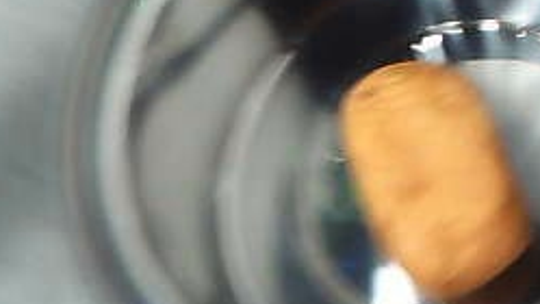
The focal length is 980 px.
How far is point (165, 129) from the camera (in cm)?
35.7
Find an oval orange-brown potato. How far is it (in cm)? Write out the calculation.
Location: (423, 144)
Edges: (392, 66), (474, 290)
Size in pixels = √((474 - 392)² + (290 - 66)²) = 239 px
Physical size ≈ 8.5 cm
Depth = focal length · physical size / size in pixels = 980 · 8.5 / 239 = 34.9 cm
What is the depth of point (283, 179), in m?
0.40
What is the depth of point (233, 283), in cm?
36.1
